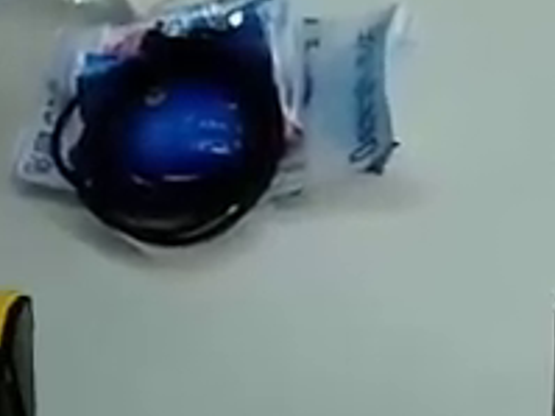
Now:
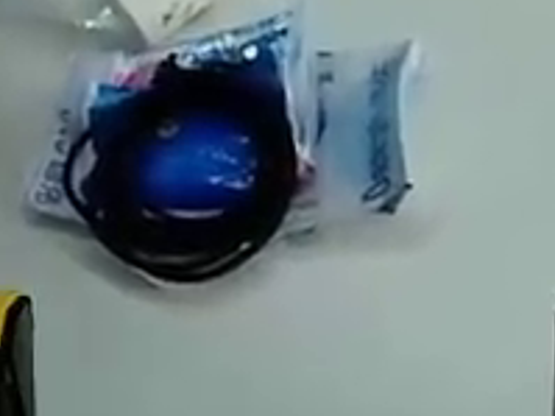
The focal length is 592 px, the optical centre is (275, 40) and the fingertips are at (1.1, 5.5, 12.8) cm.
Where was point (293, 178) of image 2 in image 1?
[280, 142]
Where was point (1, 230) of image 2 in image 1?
out of view
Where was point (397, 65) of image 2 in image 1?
[382, 30]
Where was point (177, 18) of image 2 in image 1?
out of view
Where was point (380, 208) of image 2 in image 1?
[367, 168]
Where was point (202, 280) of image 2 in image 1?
[189, 244]
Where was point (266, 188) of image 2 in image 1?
[253, 152]
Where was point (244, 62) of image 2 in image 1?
[229, 29]
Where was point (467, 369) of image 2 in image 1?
[459, 336]
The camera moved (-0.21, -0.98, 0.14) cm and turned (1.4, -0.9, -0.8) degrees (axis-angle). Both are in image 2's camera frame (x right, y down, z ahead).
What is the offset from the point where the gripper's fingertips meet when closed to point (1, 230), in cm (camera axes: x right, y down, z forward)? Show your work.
Same point in image 1: out of view, so can't triangulate
Depth by eye: about 29.9 cm
Right of the camera: about -15.7 cm
Down from the camera: about 10.9 cm
Offset = (right, down, depth) - fingertips = (-15.7, 10.9, 29.9) - (1.1, 5.5, 12.8) = (-16.8, 5.4, 17.1) cm
If I closed now, would that point be between the fingertips? no
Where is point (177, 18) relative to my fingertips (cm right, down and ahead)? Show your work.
Same point in image 1: out of view, so can't triangulate
Depth by eye: about 37.5 cm
Right of the camera = (x - centre x) * depth / focal length = (177 - 275) * 37.5 / 592 = -6.2 cm
Down from the camera = (y - centre y) * depth / focal length = (18 - 40) * 37.5 / 592 = -1.4 cm
Offset = (right, down, depth) - fingertips = (-6.2, -1.4, 37.5) - (1.1, 5.5, 12.8) = (-7.3, -6.9, 24.7) cm
If I closed now, would that point be between the fingertips? no
